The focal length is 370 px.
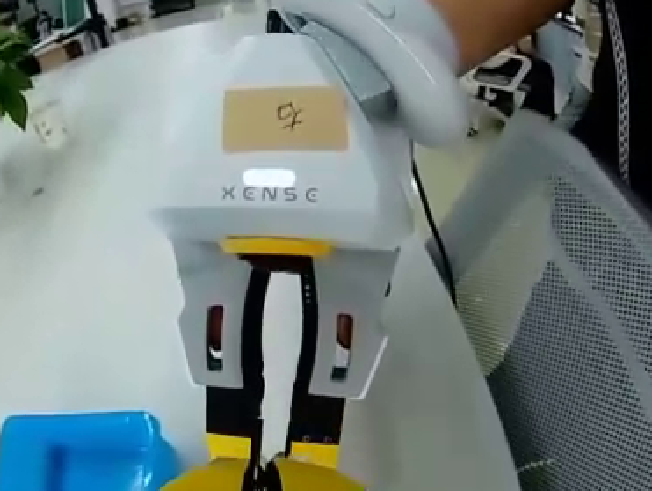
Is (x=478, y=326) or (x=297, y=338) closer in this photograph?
(x=297, y=338)

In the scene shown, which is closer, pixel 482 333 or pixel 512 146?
pixel 512 146

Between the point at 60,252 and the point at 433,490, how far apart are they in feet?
1.407

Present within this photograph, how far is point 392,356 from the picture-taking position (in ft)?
0.875

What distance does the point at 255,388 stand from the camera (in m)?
0.141

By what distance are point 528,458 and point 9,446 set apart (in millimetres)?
390

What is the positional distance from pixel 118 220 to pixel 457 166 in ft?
5.719

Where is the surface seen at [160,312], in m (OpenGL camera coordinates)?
(-0.140, -0.055, -0.289)

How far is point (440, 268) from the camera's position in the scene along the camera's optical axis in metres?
0.342

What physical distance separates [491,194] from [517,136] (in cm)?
5.6

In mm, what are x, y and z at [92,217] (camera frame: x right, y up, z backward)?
(-278, 42, -383)

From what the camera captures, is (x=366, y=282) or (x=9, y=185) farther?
(x=9, y=185)

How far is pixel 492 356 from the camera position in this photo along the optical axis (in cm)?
30.3

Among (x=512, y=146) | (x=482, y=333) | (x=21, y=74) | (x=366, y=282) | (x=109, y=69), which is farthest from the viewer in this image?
(x=109, y=69)

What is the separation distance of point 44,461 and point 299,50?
0.294 metres

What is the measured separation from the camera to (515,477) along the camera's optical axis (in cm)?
19.7

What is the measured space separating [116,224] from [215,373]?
313mm

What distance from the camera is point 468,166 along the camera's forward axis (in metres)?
1.811

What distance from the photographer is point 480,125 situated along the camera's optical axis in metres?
2.158

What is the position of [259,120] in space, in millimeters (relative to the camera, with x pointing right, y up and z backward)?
(-13, 26, -72)

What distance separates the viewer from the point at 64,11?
100.2 cm

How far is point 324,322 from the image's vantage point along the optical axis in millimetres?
139

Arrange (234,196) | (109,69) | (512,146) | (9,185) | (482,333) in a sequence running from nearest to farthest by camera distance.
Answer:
(234,196) → (512,146) → (482,333) → (9,185) → (109,69)
